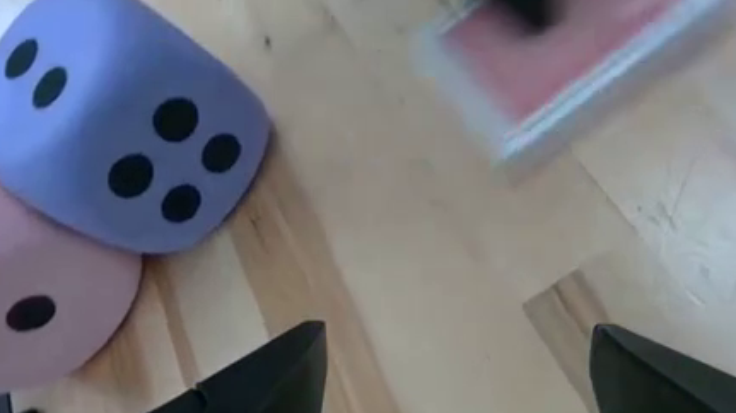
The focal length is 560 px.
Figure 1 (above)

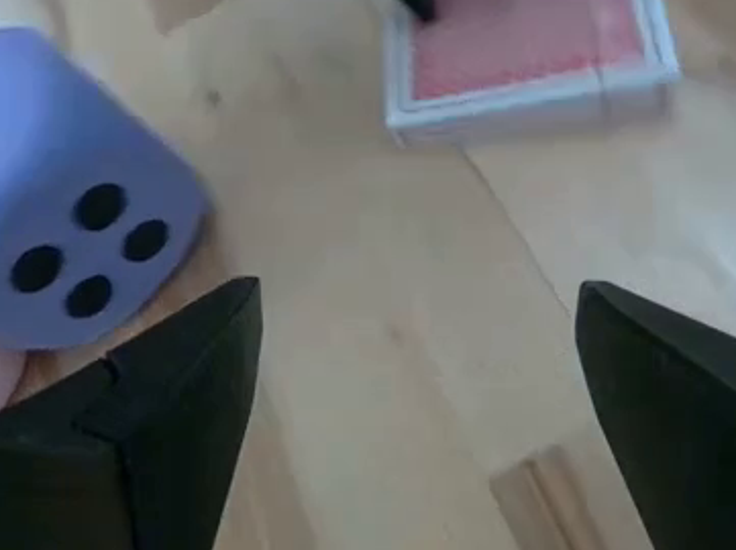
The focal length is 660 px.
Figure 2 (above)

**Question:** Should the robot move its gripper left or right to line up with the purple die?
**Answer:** left

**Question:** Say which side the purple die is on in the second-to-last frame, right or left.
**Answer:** left

